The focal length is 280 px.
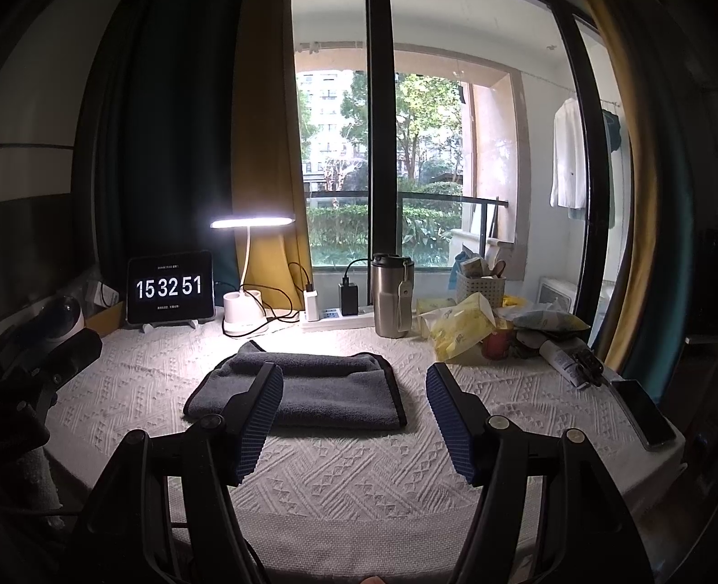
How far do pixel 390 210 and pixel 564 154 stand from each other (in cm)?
159.1

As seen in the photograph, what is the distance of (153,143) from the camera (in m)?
0.53

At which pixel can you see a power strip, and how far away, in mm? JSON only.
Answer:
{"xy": [336, 314], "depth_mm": 639}

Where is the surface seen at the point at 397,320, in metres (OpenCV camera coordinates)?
(0.077, 0.057, 0.554)

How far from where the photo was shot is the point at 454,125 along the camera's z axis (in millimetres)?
2358

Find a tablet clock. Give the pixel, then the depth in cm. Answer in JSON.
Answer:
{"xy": [170, 287], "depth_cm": 58.6}

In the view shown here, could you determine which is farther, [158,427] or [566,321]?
[566,321]

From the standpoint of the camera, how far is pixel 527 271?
7.059 ft

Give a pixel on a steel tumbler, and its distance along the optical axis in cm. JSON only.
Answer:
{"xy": [392, 296], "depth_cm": 54.6}

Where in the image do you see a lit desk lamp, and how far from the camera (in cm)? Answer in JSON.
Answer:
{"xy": [252, 223], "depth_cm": 47.1}

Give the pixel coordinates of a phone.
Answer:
[644,416]

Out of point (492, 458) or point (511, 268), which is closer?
point (492, 458)

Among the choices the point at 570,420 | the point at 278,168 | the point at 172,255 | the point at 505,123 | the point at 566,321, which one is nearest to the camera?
the point at 570,420

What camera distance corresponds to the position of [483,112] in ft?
7.27

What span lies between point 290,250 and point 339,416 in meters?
0.41

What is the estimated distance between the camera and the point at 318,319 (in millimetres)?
607

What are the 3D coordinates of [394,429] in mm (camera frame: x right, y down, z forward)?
(44, 169, 316)

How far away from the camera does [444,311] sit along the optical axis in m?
0.48

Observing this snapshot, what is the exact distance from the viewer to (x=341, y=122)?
3.521ft

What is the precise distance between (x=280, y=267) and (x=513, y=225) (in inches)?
84.06

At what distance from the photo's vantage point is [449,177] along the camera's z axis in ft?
8.43

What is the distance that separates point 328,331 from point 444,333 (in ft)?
0.83
